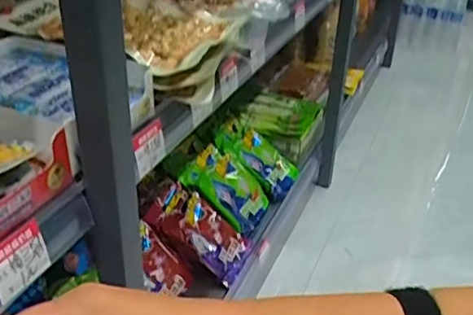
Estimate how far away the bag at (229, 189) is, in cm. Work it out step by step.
Edges: (190, 161), (260, 221)
True size ≈ 16.6 cm
Size in the image = √((260 − 190)² + (221 − 161)²) = 92 px
Focal length ≈ 580 px
Depth = focal length × true size / size in the image = 580 × 16.6 / 92 = 104.7 cm
